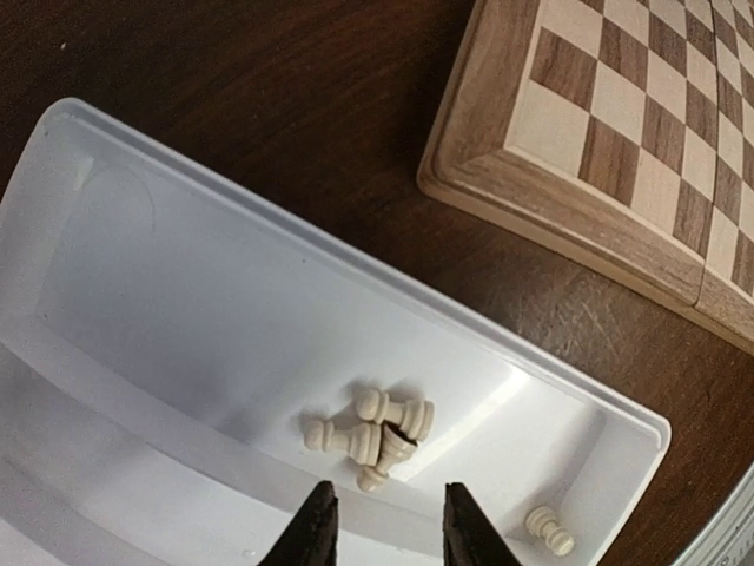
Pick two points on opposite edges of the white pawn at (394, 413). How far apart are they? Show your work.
True span ≈ 2.9 cm
Edge pixels: (357, 405), (432, 423)
Span in the image = √((432 − 357)² + (423 − 405)²) = 77 px
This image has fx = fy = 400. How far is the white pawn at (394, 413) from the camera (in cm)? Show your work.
Distance = focal length × true span ÷ span in the image = 400 × 2.9 ÷ 77 = 15.1 cm
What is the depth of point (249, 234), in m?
0.137
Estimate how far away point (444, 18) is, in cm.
14.9
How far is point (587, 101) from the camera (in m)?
0.136
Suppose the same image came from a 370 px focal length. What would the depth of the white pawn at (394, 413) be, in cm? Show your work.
Distance = focal length × true span ÷ span in the image = 370 × 2.9 ÷ 77 = 13.9 cm
